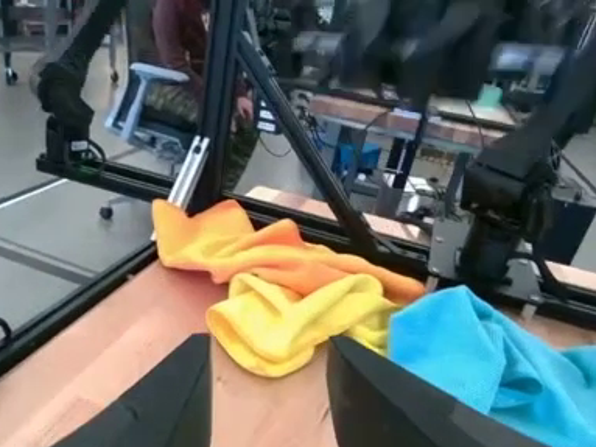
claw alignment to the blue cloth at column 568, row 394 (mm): 265 to the right and 174 down
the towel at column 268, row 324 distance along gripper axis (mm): 299
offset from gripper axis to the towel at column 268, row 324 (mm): 25 to the right and 135 down
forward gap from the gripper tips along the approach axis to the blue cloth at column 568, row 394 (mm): 248
